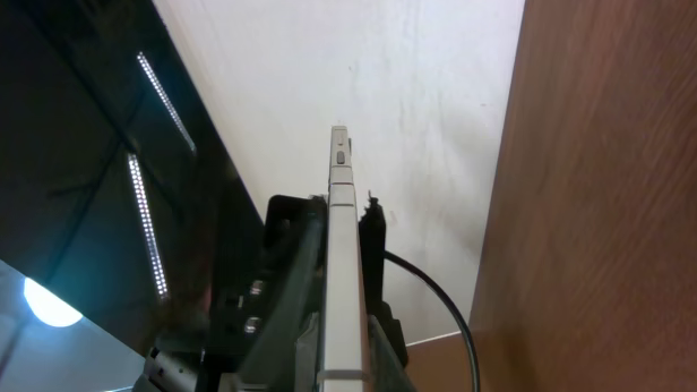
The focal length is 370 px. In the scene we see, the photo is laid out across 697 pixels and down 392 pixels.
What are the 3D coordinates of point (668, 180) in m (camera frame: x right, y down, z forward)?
(0.242, -0.012, 0.274)

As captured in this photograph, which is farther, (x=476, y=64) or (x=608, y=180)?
(x=476, y=64)

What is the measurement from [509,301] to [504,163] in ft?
0.852

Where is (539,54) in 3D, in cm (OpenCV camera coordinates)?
(20.9, -15.5, 39.9)

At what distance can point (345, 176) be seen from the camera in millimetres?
132

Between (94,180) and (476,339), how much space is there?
0.880 metres

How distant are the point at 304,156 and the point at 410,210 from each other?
0.684ft

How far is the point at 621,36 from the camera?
287mm

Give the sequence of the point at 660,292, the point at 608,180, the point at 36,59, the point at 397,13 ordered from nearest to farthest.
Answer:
the point at 660,292 → the point at 608,180 → the point at 397,13 → the point at 36,59

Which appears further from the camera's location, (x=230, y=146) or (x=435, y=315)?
(x=435, y=315)

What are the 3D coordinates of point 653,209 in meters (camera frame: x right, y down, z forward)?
(0.247, 0.010, 0.293)

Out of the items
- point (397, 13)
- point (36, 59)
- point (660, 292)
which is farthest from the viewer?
point (36, 59)

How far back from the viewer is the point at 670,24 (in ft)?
0.811

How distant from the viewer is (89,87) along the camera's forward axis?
1.512ft

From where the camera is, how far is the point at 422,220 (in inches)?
25.04

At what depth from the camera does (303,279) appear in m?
0.146

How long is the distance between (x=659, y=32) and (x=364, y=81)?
0.893 ft

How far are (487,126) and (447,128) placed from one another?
0.192 feet

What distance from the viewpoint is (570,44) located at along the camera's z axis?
1.140 ft

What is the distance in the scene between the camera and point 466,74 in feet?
1.488

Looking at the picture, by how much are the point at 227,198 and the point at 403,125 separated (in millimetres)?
313

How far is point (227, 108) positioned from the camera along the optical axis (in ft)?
1.451

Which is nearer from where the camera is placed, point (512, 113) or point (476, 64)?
point (476, 64)
